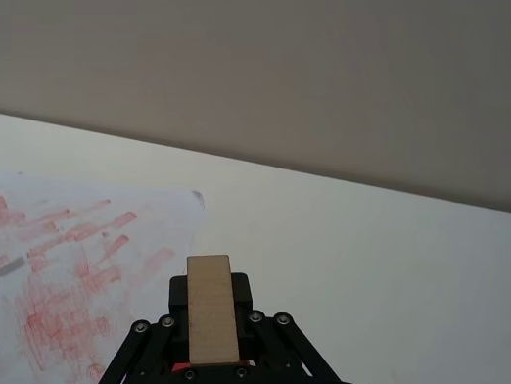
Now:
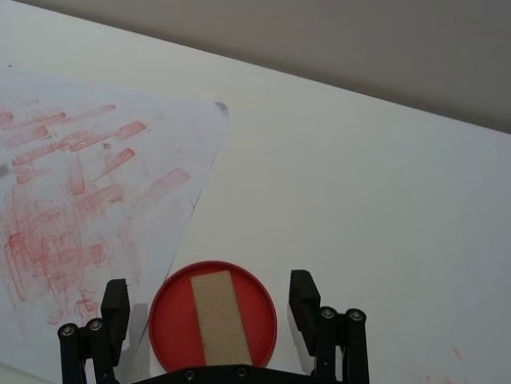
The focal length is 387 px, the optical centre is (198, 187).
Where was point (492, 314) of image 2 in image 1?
[424, 345]
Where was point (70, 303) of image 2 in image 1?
[83, 368]
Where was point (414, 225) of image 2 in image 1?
[358, 278]
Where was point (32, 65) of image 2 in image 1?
[39, 171]
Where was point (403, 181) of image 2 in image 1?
[346, 242]
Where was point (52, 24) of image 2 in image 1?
[54, 135]
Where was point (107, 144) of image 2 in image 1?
[105, 233]
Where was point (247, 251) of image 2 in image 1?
hidden
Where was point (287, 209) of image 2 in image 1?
[255, 274]
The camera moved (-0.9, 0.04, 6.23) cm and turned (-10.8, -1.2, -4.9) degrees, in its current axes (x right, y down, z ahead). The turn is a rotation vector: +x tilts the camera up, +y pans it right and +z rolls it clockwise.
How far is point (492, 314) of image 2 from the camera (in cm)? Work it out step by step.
Match in image 1: (424, 345)
Lens distortion: small
With the camera's turn undone = (424, 345) rotated by (10.8, 1.2, 4.9) degrees = (410, 284)
Disparity in x = 410 - 492 = -82 px
Pixels from centre = 410 - 198 = 212 px
Depth = (focal length * move right - pixels from centre * move ahead) / disparity = (387 * (-0.9) - 212 * 6.23) / (-82) = (-348.3 - 1320.76) / (-82) = -1669.06 / (-82) = 20.4 cm
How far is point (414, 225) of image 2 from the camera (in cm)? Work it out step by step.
Match in image 1: (358, 278)
Lens distortion: small
With the camera's turn undone = (358, 278) rotated by (10.8, 1.2, 4.9) degrees = (358, 217)
Disparity in x = 358 - 414 = -56 px
Pixels from centre = 358 - 198 = 160 px
Depth = (focal length * move right - pixels from centre * move ahead) / disparity = (387 * (-0.9) - 160 * 6.23) / (-56) = (-348.3 - 996.8) / (-56) = -1345.1 / (-56) = 24.0 cm
